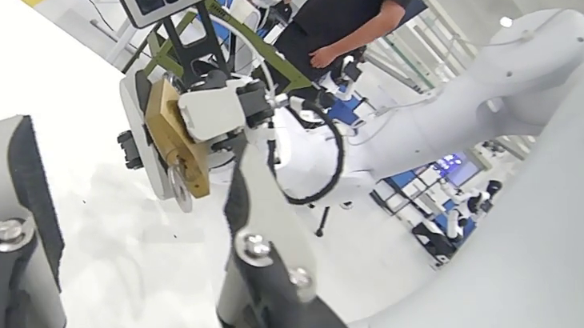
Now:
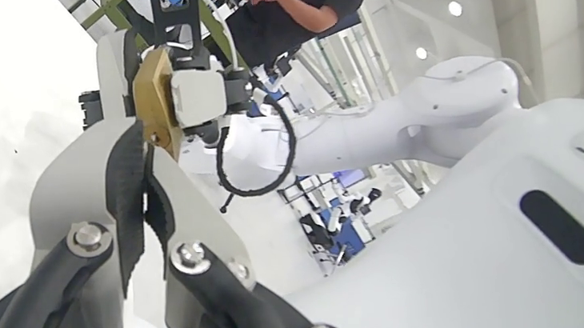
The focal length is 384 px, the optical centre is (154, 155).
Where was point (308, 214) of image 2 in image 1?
[420, 222]
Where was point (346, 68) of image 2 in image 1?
[424, 58]
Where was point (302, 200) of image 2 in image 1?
[409, 209]
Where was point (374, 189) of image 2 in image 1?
[492, 181]
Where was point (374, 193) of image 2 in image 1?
[492, 186]
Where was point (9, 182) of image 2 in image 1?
[81, 229]
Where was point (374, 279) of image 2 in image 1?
[478, 273]
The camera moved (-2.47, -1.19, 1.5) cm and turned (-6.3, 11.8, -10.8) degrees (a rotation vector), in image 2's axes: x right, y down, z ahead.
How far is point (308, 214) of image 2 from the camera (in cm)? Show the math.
Same point in image 1: (420, 222)
Lens distortion: too large to triangulate
Depth: about 553.5 cm
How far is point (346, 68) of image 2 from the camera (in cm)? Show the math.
Same point in image 1: (424, 58)
Lens distortion: too large to triangulate
Depth: about 558.6 cm
